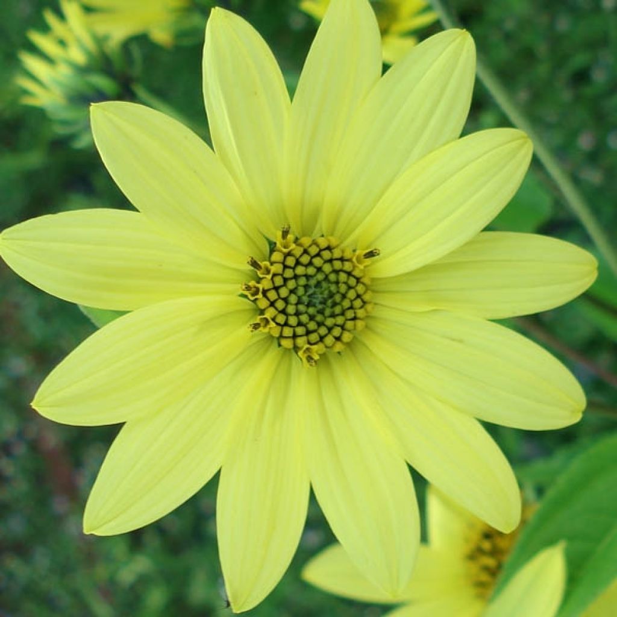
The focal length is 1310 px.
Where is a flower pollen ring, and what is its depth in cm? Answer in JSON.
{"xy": [310, 293], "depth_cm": 17.1}
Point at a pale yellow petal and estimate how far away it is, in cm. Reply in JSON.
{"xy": [263, 485], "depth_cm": 16.4}
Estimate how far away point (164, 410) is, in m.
0.161
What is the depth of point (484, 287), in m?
0.162
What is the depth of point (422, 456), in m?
0.164
